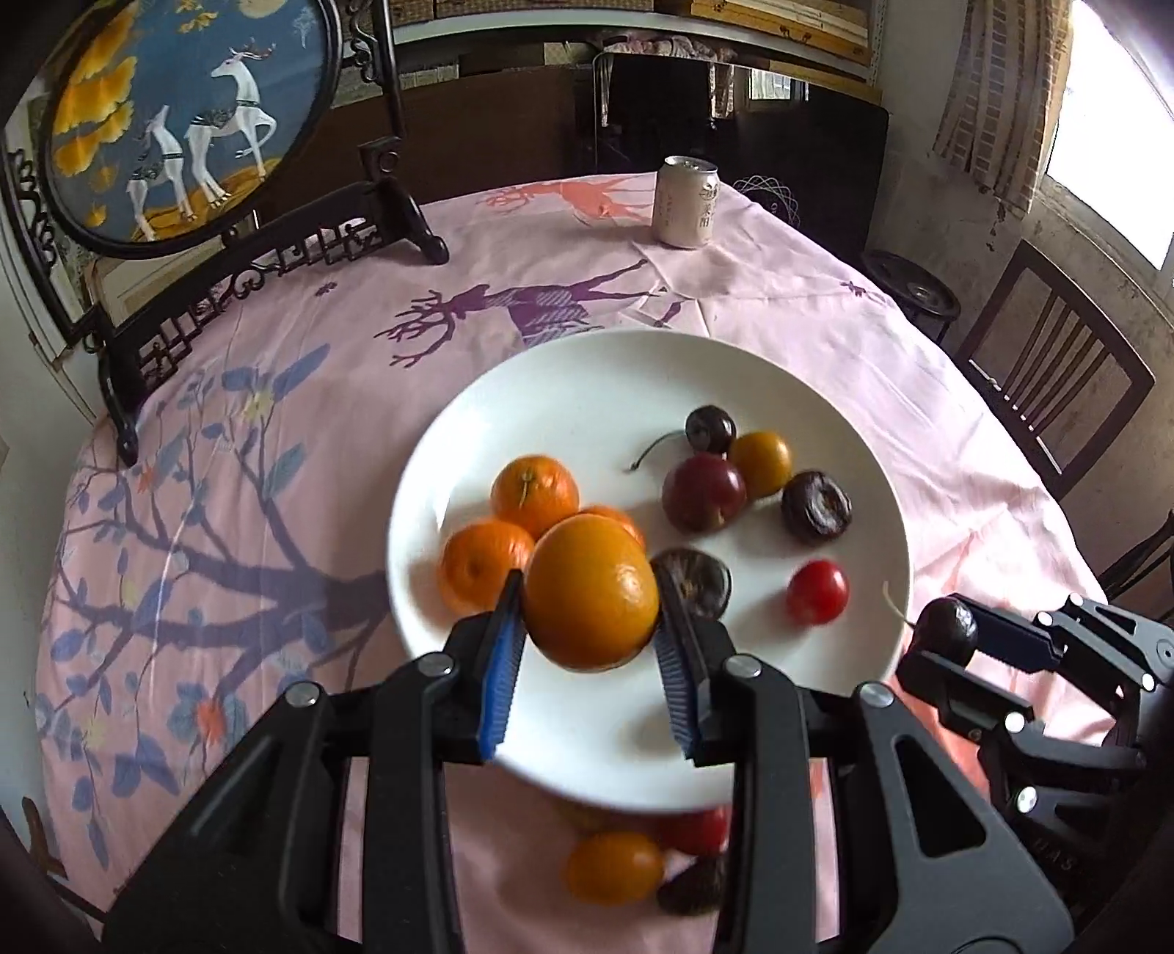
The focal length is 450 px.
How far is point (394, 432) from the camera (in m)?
0.256
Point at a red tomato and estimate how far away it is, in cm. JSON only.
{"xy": [817, 591], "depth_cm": 17.4}
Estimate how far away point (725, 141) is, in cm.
184.7
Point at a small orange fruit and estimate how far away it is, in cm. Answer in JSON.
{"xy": [483, 551], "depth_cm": 17.1}
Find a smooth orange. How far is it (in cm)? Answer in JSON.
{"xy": [588, 591], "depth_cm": 9.4}
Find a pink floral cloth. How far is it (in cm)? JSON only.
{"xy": [218, 571], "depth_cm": 20.1}
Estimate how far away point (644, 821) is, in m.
0.133
